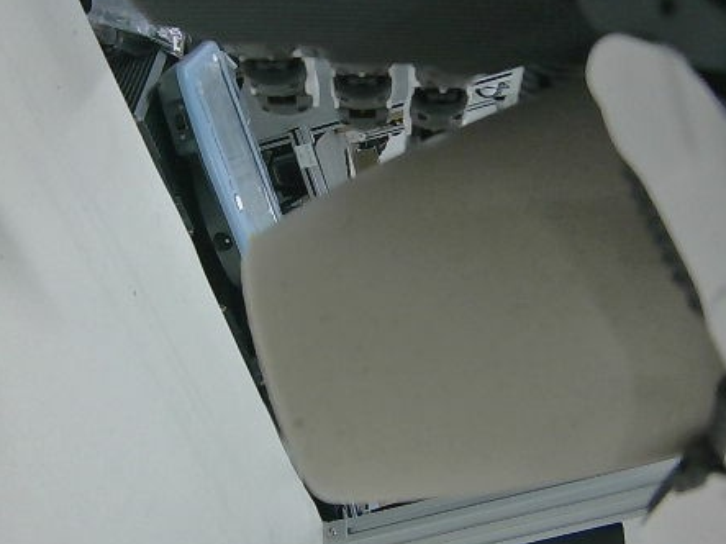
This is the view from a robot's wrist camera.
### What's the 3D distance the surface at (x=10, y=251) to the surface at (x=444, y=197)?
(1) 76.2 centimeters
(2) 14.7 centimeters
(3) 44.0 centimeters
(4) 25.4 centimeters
4

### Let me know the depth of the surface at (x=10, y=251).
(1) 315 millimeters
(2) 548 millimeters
1

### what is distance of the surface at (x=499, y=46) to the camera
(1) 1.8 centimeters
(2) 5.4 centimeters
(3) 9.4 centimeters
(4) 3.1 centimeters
3

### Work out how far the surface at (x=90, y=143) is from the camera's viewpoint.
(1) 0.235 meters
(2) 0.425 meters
2

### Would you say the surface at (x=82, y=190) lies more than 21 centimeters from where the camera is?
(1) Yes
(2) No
1

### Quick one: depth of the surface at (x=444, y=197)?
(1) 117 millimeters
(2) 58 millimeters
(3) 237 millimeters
1

